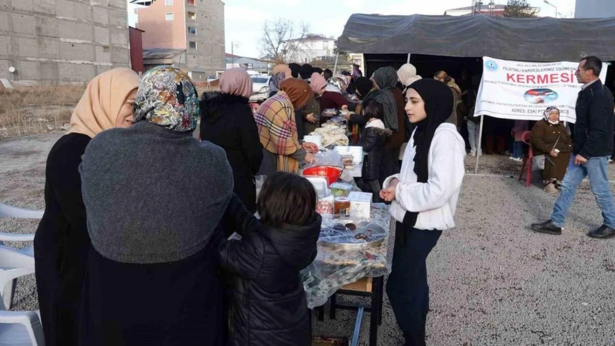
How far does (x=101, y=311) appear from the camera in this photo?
1.59 meters

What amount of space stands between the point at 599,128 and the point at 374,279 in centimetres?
343

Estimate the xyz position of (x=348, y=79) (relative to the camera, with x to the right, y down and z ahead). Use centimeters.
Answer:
(108, -247, 1252)

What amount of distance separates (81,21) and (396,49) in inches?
1699

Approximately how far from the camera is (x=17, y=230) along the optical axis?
540cm

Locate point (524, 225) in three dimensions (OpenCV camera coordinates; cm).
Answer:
(261, 63, 567)

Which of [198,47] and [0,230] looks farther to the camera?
[198,47]

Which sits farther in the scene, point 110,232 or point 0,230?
point 0,230

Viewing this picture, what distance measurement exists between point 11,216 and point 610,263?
511 centimetres

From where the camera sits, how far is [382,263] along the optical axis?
2312 mm

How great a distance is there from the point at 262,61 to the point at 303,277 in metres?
60.8

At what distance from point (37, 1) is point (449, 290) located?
4587cm

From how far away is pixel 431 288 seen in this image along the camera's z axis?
13.0ft

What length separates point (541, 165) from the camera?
883cm

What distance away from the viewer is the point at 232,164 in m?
3.58

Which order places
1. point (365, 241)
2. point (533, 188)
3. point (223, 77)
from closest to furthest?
point (365, 241)
point (223, 77)
point (533, 188)

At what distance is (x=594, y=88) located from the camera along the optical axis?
4645 millimetres

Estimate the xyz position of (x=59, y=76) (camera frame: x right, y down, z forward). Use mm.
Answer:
(-21976, -8545, 41750)

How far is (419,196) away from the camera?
2.47 meters

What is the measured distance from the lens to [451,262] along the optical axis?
4.55m

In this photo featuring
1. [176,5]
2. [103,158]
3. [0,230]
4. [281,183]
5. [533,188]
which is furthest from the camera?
[176,5]

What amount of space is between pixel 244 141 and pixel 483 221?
3.60m

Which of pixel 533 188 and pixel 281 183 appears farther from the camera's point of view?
pixel 533 188
